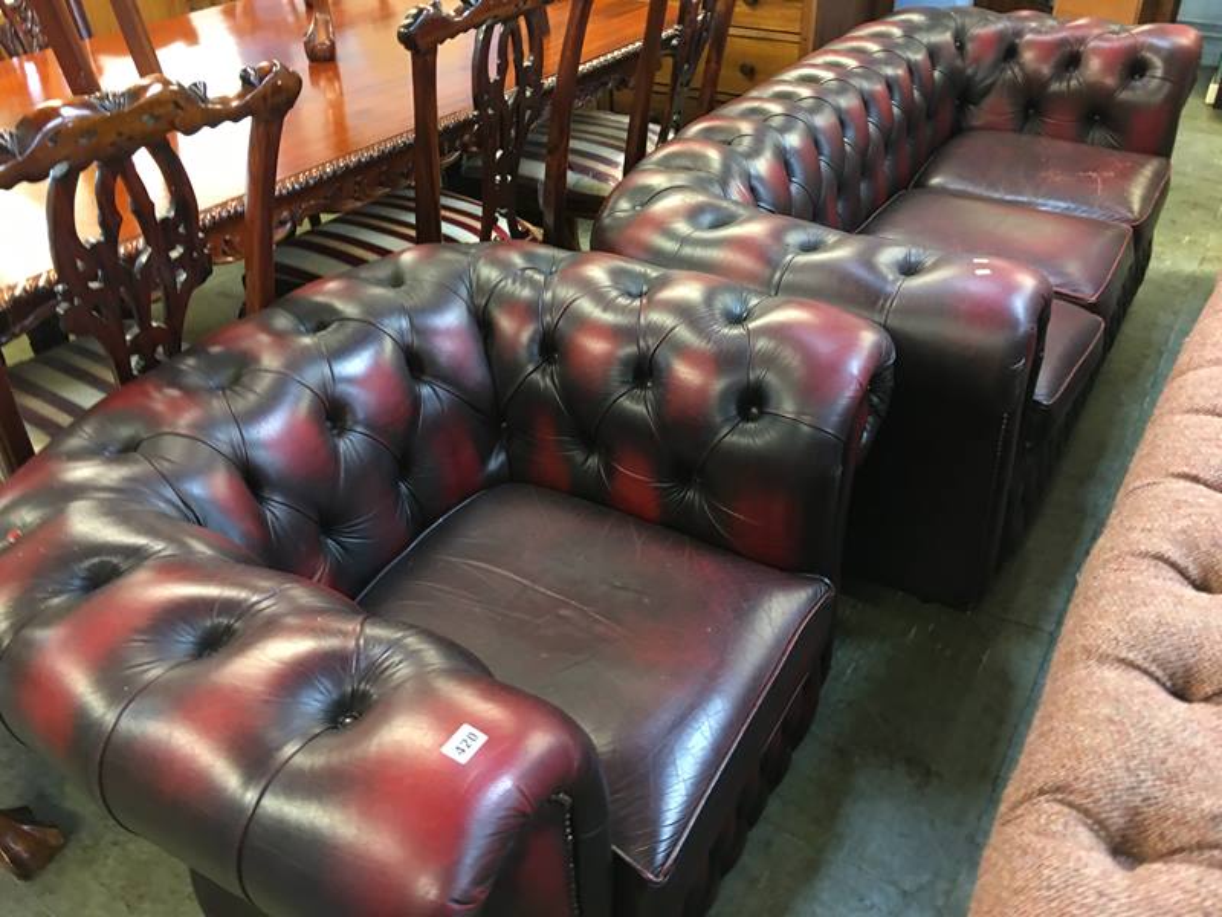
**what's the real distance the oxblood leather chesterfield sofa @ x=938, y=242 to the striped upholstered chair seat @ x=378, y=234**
102 centimetres

